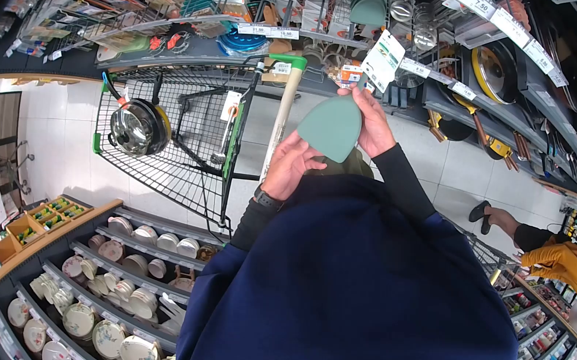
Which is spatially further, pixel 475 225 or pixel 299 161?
pixel 475 225

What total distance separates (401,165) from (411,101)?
1214mm

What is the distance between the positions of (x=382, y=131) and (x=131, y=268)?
166.6cm

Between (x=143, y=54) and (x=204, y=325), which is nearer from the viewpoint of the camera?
(x=204, y=325)

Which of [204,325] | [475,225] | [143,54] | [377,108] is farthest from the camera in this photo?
[475,225]

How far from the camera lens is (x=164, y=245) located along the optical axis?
154.0cm

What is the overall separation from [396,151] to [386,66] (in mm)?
204

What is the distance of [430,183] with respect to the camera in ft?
5.16

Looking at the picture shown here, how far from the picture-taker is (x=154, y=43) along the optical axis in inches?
36.53

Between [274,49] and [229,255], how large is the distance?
3.137 feet

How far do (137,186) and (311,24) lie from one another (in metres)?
1.83

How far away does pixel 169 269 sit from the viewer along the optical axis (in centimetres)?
126.5

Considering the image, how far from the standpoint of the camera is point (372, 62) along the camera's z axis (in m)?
0.40

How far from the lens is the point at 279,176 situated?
0.38 m

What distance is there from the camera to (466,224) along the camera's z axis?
1634 millimetres

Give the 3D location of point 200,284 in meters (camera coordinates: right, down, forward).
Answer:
(-0.162, 0.187, 0.357)

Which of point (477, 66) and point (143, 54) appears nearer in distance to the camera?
point (477, 66)

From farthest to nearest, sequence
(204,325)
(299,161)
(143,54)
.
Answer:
(143,54)
(299,161)
(204,325)

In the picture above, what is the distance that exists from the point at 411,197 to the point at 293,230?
0.21 meters

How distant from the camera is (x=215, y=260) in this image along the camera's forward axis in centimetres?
42.7

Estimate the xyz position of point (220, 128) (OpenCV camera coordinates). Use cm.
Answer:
(-33.6, -25.4, 105.4)

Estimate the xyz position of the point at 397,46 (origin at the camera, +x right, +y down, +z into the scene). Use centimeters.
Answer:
(25.3, -32.2, 42.7)

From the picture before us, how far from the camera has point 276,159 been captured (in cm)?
39.9
